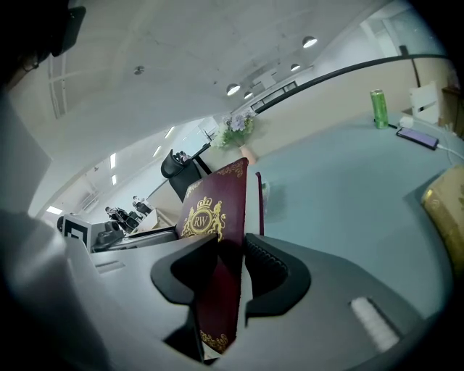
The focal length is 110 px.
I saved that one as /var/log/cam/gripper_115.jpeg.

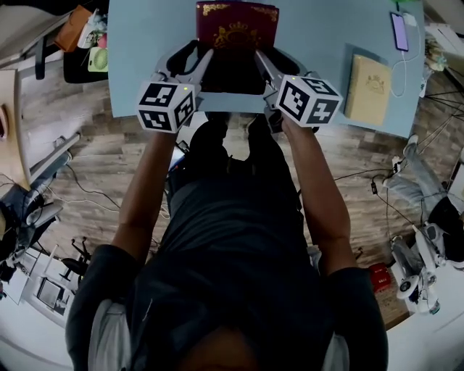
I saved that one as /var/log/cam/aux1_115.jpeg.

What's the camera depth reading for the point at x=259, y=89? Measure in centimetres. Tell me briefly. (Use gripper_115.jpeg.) Roughly 488.5 cm.
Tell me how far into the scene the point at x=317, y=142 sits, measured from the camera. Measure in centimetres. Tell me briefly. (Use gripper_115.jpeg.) 41.5 cm.
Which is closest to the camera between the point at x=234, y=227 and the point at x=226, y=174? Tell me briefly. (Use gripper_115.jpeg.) The point at x=234, y=227, I think.
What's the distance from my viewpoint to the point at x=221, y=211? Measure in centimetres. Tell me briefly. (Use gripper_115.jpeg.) I'd estimate 11.7 cm.
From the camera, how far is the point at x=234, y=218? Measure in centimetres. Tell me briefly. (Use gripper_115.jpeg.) 10.6 cm, roughly.
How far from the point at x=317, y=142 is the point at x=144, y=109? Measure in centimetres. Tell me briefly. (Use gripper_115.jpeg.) roughly 321.9 cm
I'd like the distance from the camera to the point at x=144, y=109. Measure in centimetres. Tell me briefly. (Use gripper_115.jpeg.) Approximately 185.7 cm.
